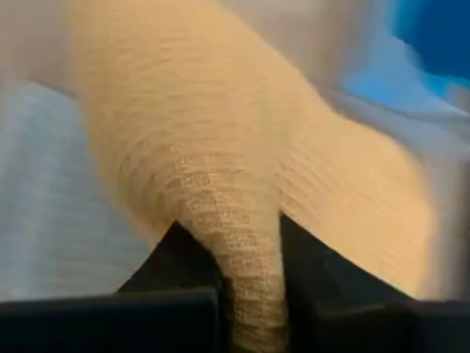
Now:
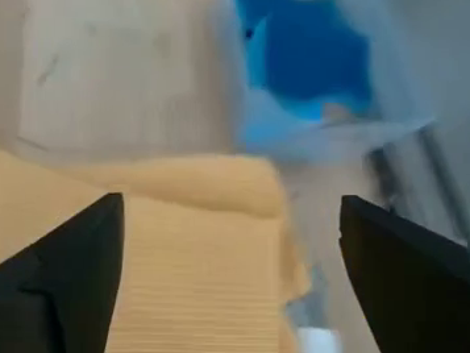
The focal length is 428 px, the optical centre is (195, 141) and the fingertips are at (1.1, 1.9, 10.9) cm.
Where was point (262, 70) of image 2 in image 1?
[410, 19]
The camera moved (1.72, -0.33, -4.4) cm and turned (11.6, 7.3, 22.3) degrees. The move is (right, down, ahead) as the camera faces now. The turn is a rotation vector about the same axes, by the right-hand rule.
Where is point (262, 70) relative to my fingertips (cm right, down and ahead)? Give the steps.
In image 1: (410, 19)
Lens distortion: small
With the camera's turn undone = (410, 19) rotated by (-11.6, -7.3, -22.3) degrees = (298, 55)
Disparity in x = 298 - 262 = 36 px
Pixels from centre = 298 - 195 = 103 px
Depth = (focal length · move right - pixels from centre · move ahead) / disparity = (428 · 1.72 - 103 · (-4.4)) / 36 = (736.16 - (-453.2)) / 36 = 1189.36 / 36 = 33.0 cm
Right of the camera = (x - centre x) · depth / focal length = (262 - 195) · 33.0 / 428 = 5.2 cm
Down from the camera = (y - centre y) · depth / focal length = (70 - 141) · 33.0 / 428 = -5.5 cm
Offset = (right, down, depth) - fingertips = (5.2, -5.5, 33.0) - (1.1, 1.9, 10.9) = (4.1, -7.4, 22.1) cm
Between the fingers? no
